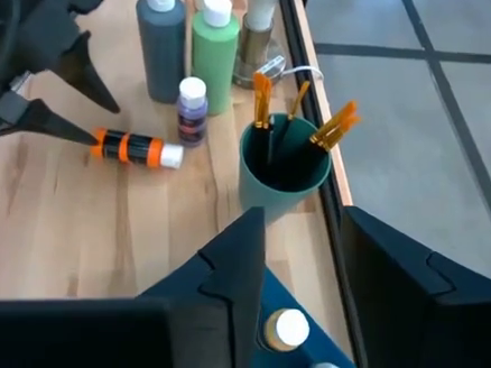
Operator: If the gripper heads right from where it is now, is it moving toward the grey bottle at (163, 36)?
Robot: No.
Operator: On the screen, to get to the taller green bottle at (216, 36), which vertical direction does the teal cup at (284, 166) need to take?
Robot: Up.
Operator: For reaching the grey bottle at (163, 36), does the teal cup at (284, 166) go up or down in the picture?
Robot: Up.
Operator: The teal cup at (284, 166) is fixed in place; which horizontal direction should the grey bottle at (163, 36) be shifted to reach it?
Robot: Right.
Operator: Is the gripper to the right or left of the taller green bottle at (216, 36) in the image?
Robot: Right.
